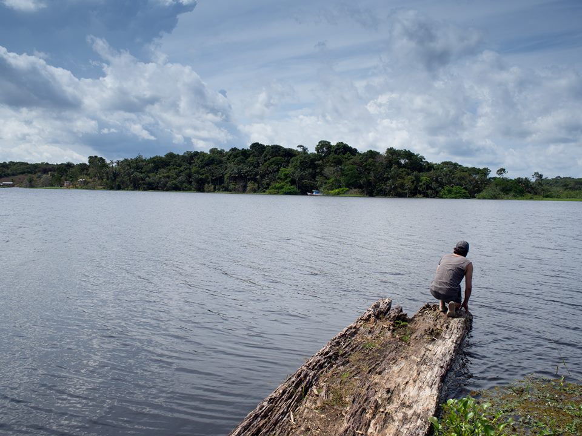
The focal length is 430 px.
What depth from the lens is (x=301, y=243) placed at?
3044cm

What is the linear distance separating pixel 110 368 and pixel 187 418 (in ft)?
9.09

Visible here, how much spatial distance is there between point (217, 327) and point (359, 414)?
6.83 metres

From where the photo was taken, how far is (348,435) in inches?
222

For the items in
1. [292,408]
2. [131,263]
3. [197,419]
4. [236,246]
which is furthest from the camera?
[236,246]

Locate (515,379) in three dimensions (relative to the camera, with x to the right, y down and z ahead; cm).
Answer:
(476, 343, 920)

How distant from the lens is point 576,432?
6758 millimetres

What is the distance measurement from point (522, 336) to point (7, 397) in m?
12.3

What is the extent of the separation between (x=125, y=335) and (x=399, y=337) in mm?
6852

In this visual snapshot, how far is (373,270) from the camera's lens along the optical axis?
834 inches

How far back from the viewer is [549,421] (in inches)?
286

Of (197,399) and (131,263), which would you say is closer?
(197,399)

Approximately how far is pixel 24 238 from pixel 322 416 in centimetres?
2815

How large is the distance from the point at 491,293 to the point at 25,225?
3564 cm

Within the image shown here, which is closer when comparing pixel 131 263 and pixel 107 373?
pixel 107 373

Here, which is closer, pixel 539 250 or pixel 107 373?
pixel 107 373

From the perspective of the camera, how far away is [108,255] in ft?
75.9

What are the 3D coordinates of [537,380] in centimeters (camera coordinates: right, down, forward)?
(521, 344, 916)

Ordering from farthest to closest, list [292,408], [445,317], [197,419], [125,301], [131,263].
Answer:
[131,263] > [125,301] > [445,317] > [197,419] > [292,408]

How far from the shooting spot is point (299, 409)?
6.27m

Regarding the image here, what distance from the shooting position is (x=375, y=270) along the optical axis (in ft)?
69.5

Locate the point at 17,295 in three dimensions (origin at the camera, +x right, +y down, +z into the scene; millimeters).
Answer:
(-9159, 2613, 14523)

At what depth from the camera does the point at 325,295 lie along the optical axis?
16219 mm
